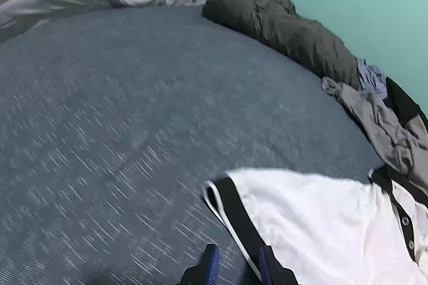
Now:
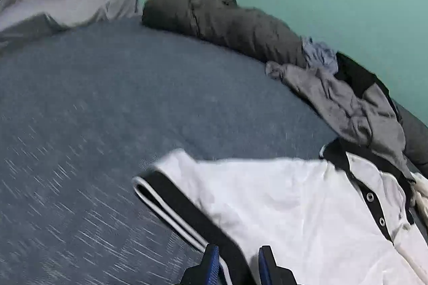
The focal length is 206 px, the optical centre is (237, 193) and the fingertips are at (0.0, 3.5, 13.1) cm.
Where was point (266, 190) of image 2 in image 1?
[338, 206]
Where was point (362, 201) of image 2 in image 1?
[398, 224]
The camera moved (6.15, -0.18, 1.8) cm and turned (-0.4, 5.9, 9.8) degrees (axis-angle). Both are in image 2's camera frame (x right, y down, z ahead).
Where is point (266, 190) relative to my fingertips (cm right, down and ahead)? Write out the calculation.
Same point in image 1: (338, 206)
Lens distortion: too large to triangulate
Estimated depth ≈ 20.4 cm
Right of the camera = (x - centre x) · depth / focal length = (266 - 237) · 20.4 / 206 = 2.9 cm
Down from the camera = (y - centre y) · depth / focal length = (190 - 193) · 20.4 / 206 = -0.3 cm
Offset = (right, down, depth) - fingertips = (2.9, -0.3, 20.4) - (0.0, 3.5, 13.1) = (2.9, -3.8, 7.3) cm
Between the fingers? no
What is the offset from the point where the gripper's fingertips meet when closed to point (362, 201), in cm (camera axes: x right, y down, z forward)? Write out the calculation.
Same point in image 1: (398, 224)
Lens distortion: too large to triangulate
Estimated depth ≈ 27.3 cm
Right of the camera ≈ 19.1 cm
Down from the camera ≈ 1.2 cm
Offset = (right, down, depth) - fingertips = (19.1, 1.2, 27.3) - (0.0, 3.5, 13.1) = (19.1, -2.3, 14.2) cm
Between the fingers? no
